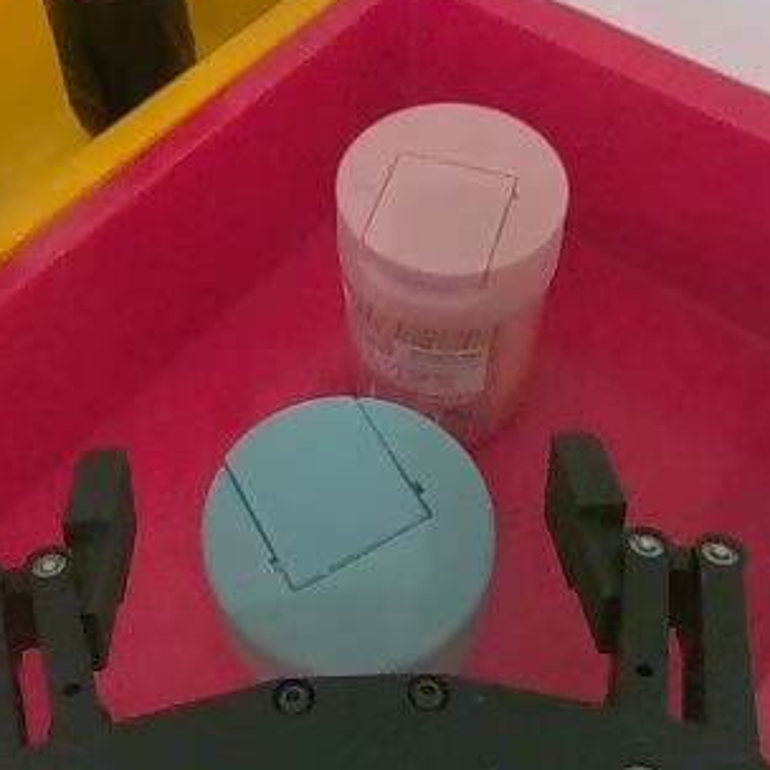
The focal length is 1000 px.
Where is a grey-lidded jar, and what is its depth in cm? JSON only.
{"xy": [348, 555], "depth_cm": 16.1}
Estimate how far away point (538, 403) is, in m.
0.27
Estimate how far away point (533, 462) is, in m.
0.25
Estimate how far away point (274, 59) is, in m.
0.26
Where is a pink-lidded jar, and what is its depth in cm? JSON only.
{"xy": [449, 252], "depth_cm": 20.1}
